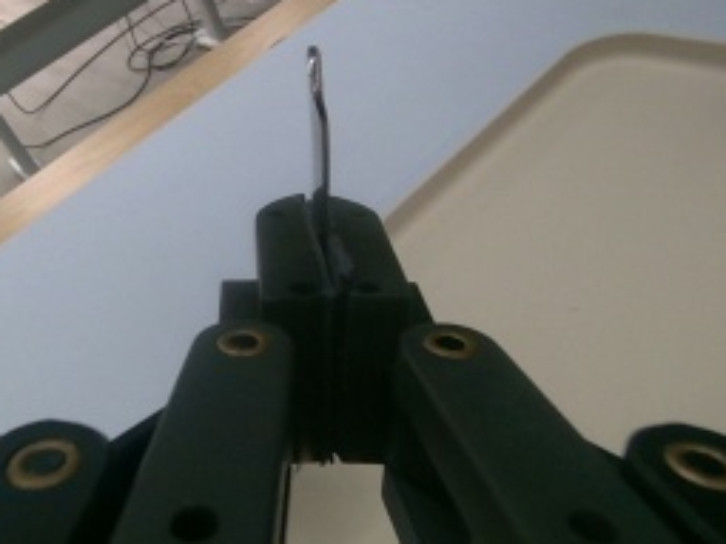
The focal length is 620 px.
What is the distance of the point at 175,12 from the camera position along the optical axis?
234.8 cm

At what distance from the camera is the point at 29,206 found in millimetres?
447

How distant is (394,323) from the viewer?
0.088 meters

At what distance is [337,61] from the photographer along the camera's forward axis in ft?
1.461

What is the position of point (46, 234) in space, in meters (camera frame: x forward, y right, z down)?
(0.380, -0.208, -0.024)

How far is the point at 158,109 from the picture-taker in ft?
1.647

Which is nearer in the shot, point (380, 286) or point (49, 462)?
point (49, 462)

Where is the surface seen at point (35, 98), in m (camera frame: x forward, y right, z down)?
(2.164, -1.232, -0.657)

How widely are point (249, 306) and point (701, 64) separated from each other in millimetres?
340

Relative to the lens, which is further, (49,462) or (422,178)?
(422,178)

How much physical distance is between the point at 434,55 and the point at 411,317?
1.202 feet

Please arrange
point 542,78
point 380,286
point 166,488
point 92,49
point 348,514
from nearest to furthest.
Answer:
point 166,488
point 380,286
point 348,514
point 542,78
point 92,49

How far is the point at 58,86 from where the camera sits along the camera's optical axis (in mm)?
2197

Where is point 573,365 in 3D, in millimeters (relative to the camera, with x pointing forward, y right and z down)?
(245, 77, 35)

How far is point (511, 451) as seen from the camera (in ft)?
0.206

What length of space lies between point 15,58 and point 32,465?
189.6cm

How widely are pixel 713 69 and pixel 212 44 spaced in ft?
6.440

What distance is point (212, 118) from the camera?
0.430 metres

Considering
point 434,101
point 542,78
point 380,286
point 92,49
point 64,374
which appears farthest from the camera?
point 92,49

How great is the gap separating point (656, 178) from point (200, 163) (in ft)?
0.842

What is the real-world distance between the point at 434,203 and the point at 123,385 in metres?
0.177

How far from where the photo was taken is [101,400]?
0.281m

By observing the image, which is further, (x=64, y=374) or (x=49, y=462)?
(x=64, y=374)
